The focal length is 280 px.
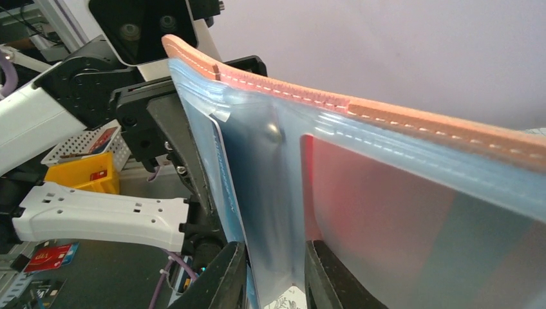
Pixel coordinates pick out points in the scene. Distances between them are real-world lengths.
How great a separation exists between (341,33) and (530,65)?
0.363 metres

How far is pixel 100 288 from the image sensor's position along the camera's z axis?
512 mm

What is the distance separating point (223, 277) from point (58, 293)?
2.136 ft

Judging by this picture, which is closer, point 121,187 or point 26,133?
point 26,133

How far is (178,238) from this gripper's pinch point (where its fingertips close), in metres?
0.319

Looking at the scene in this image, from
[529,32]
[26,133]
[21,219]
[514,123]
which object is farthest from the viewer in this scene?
[514,123]

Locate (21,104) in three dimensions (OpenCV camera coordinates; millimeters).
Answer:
(-220, -46, 239)

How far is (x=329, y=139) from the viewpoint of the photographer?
0.064 metres

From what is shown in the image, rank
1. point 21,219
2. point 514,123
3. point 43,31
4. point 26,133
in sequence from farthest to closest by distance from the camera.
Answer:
1. point 43,31
2. point 514,123
3. point 21,219
4. point 26,133

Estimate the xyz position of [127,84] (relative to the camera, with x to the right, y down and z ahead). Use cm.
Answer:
(-12.1, -5.9, 22.5)

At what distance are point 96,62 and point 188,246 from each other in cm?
26.0

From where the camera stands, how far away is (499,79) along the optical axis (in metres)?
0.536

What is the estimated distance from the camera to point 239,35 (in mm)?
518

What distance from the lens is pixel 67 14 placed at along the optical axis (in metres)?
0.515

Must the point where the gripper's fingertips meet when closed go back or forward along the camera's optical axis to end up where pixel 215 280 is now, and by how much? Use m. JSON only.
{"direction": "back", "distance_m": 0.030}

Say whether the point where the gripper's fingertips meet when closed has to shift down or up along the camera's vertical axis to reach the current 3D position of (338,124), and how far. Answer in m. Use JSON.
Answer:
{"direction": "up", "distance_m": 0.041}

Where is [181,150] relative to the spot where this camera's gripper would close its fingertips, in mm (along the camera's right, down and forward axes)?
(-50, -37, 49)

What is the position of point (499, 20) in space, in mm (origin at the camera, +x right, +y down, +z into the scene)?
(385, -233, 469)

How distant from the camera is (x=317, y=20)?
491 mm

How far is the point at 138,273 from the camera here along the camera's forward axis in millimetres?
516

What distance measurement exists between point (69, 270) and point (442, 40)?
0.850 m

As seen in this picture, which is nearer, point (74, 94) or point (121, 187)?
point (74, 94)

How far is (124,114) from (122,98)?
1.1 cm

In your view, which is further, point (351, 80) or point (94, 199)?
point (351, 80)

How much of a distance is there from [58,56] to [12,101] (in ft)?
2.001

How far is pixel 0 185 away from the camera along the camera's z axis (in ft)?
1.060

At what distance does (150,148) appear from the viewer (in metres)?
0.181
